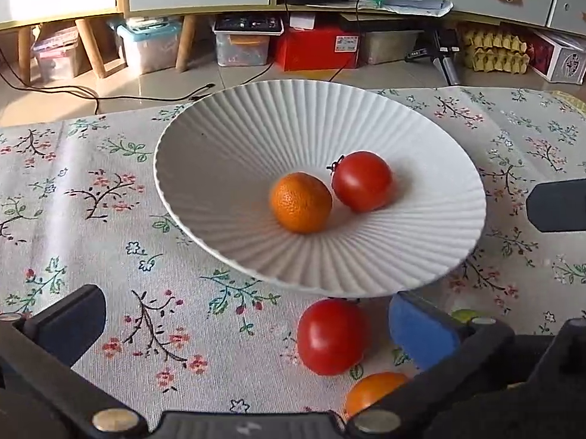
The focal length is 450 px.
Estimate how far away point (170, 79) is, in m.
1.135
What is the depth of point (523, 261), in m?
0.256
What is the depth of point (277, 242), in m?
0.241
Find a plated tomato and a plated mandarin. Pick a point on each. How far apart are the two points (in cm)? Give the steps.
Plated tomato: at (362, 180), depth ≈ 26.8 cm
Plated mandarin: at (300, 203), depth ≈ 25.0 cm
Difference across the image ≈ 4.3 cm
Depth difference = 26.8 − 25.0 = 1.8 cm
Straight-line distance = √(difference across the image² + depth difference²) = √(4.3² + 1.8²) = 4.7 cm
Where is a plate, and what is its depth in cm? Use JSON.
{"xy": [237, 140], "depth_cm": 31.0}
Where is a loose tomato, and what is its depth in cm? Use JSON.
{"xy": [331, 344], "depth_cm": 19.1}
